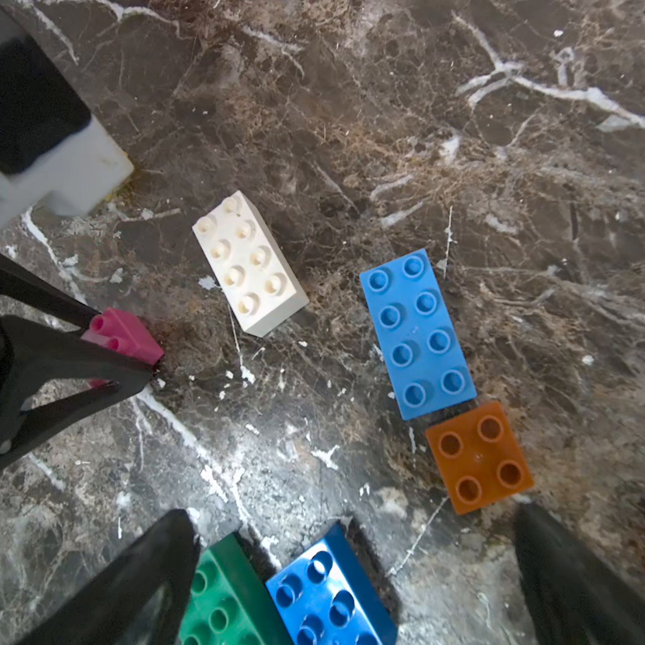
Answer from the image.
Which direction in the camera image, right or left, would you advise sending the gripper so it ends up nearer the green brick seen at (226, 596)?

left

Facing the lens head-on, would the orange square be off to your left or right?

left

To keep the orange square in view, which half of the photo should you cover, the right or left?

left

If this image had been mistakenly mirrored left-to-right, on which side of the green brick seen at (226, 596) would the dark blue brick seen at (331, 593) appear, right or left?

left

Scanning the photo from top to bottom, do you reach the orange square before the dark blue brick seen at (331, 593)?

yes

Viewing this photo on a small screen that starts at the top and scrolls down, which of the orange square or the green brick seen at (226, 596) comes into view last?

the green brick

